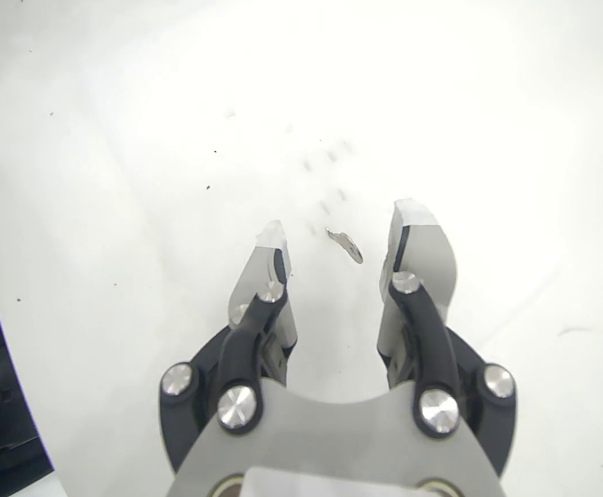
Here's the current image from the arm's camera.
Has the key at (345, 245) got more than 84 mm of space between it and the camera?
Yes
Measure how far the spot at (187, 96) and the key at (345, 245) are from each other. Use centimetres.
~15.4 cm
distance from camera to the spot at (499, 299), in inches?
~6.2 in
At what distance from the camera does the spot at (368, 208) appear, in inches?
~6.7 in
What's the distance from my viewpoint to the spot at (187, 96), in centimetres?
~18.8 cm
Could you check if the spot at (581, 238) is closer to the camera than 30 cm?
Yes
